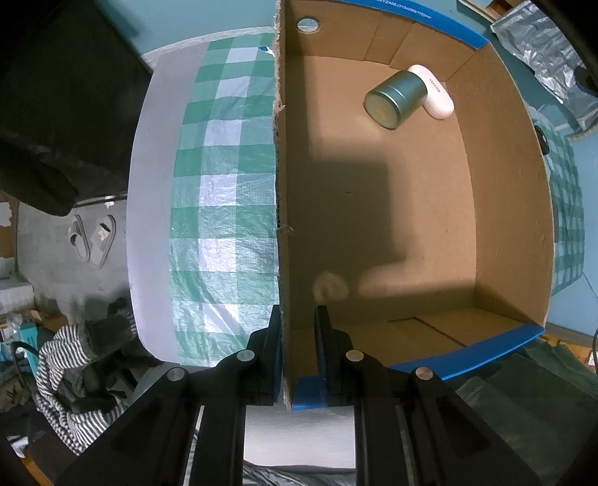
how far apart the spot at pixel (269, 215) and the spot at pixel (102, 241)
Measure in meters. 1.129 meters
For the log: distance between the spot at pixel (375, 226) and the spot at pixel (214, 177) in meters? 0.152 meters
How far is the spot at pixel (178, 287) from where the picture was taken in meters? 0.192 meters
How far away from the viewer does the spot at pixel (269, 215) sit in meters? 0.194 meters
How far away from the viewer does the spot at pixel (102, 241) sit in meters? 0.826 meters
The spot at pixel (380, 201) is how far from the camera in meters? 0.198 meters
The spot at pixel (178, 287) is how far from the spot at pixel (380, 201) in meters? 0.205 meters
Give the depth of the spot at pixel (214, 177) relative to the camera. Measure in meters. 0.191 meters
